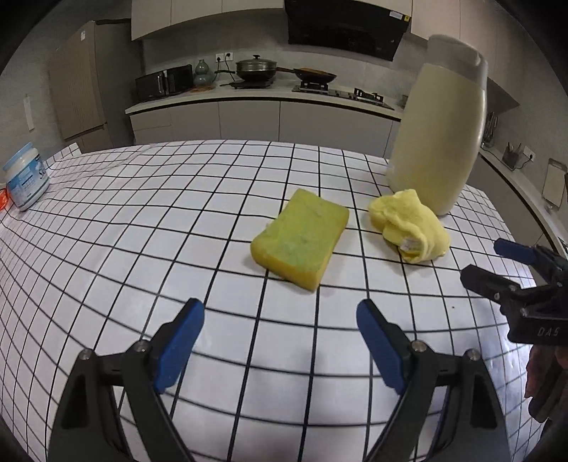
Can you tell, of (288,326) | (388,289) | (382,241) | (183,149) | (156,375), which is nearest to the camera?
(156,375)

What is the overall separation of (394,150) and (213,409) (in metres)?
0.345

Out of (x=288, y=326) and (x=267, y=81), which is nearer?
(x=288, y=326)

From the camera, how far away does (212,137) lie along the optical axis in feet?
4.613

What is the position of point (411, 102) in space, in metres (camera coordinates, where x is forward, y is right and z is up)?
(0.190, 0.167, 0.175)

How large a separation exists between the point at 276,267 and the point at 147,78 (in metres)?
1.949

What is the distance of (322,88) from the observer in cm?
123.6

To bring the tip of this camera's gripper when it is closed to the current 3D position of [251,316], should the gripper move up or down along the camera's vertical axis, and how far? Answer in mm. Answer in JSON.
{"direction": "down", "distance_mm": 21}

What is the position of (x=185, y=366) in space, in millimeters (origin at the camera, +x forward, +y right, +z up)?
(125, -65, -87)

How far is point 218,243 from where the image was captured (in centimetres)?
20.2

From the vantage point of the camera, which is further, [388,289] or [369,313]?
[388,289]

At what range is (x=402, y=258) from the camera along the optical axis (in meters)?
0.197

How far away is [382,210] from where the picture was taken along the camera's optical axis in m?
0.194

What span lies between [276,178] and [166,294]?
202mm

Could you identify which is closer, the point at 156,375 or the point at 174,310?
the point at 156,375

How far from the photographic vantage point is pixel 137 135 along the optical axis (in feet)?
4.602

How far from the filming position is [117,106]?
116.2 cm

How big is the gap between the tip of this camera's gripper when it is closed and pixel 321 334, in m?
0.049

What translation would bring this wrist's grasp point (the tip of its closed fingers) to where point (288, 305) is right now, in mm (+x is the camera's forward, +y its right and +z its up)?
(32, 8, -14)

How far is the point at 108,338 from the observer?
0.126 m

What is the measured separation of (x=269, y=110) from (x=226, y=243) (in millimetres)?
1322

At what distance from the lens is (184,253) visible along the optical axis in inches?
7.58

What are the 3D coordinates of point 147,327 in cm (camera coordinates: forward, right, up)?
(14.0, -10.3, -6.7)

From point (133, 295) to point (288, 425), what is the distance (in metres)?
0.161

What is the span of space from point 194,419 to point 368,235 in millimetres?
228

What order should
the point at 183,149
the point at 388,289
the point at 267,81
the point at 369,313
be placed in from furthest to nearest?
the point at 267,81
the point at 183,149
the point at 388,289
the point at 369,313

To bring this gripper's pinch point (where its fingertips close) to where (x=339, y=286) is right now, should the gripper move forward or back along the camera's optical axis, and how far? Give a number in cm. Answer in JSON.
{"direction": "forward", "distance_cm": 4.4}
